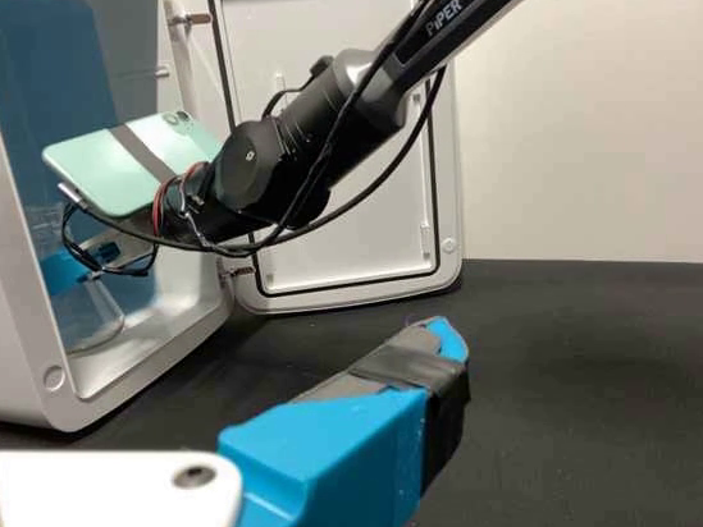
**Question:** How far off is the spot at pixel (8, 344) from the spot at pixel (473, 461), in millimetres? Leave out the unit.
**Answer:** 334

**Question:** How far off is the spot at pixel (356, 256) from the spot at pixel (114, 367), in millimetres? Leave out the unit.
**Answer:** 278

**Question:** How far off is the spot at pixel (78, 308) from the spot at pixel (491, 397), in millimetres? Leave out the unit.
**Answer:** 413

